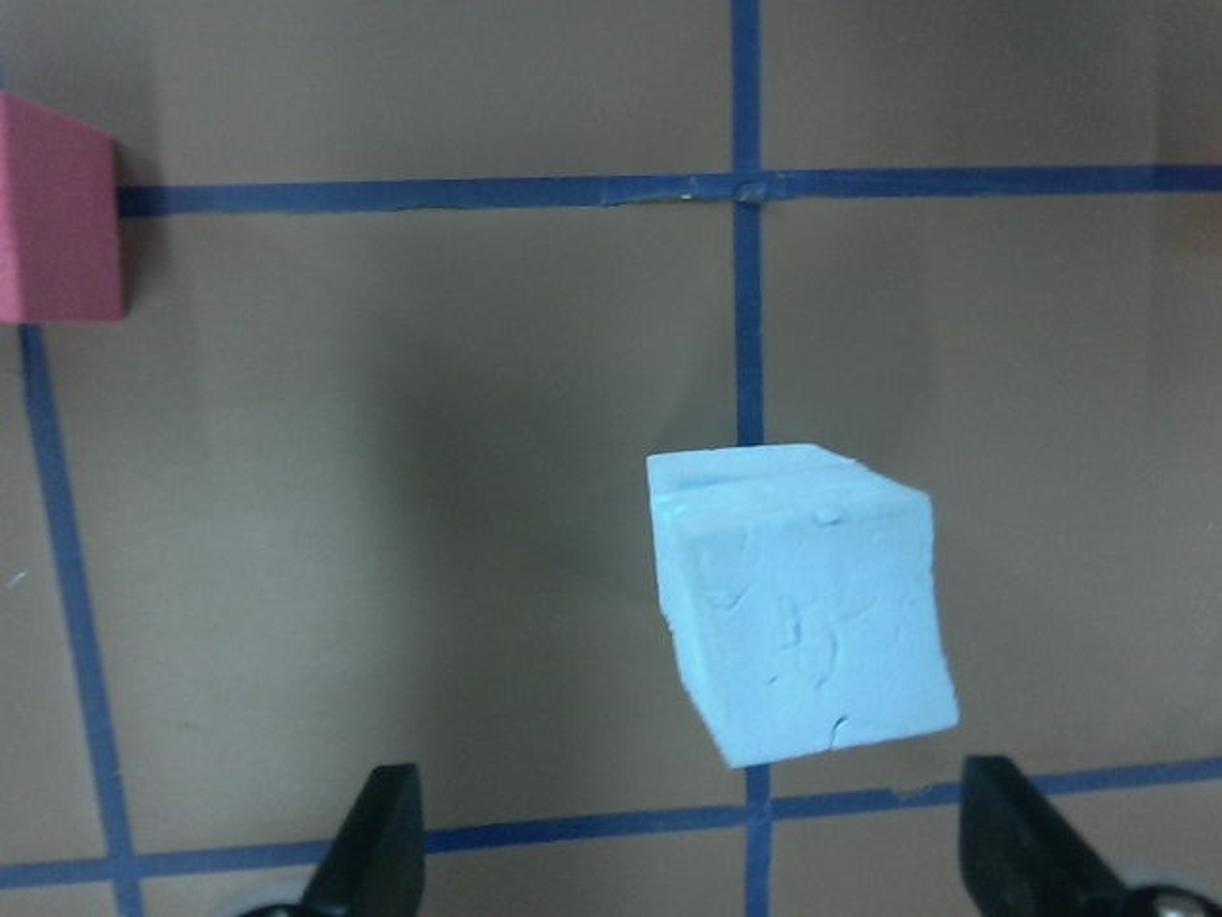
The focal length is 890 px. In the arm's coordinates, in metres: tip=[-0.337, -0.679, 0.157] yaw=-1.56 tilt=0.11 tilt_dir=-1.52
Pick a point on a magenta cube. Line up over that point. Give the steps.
Magenta cube: at (58, 163)
Where the gripper would land: (605, 571)
Error right in the image ≈ -0.159 m
Error up in the image ≈ 0.136 m
Image right, in the arm's axes = (cos(yaw), sin(yaw)) = (cos(-1.56), sin(-1.56)) = (0.011, -1.000)
Image up, in the arm's axes = (-sin(yaw), cos(yaw)) = (1.000, 0.011)
Move = error right * image right + error up * image up = -0.159 * (0.011, -1.000) + 0.136 * (1.000, 0.011) = (0.134, 0.160) m
Target = tip + move = (-0.337, -0.679) + (0.134, 0.160) = (-0.203, -0.519) m
Distance to move = sqrt(0.134^2 + 0.160^2) = 0.209 m
Already lined up (within 0.02 m)? 0.209 >= 0.02, so no
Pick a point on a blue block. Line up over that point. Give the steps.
Blue block: at (795, 554)
Where the gripper would land: (605, 571)
Error right in the image ≈ 0.034 m
Error up in the image ≈ 0.030 m
Image right, in the arm's axes = (cos(yaw), sin(yaw)) = (cos(-1.56), sin(-1.56)) = (0.011, -1.000)
Image up, in the arm's axes = (-sin(yaw), cos(yaw)) = (1.000, 0.011)
Move = error right * image right + error up * image up = 0.034 * (0.011, -1.000) + 0.030 * (1.000, 0.011) = (0.030, -0.034) m
Target = tip + move = (-0.337, -0.679) + (0.030, -0.034) = (-0.307, -0.713) m
Distance to move = sqrt(0.030^2 + (-0.034)^2) = 0.045 m
Already lined up (within 0.02 m)? 0.045 >= 0.02, so no
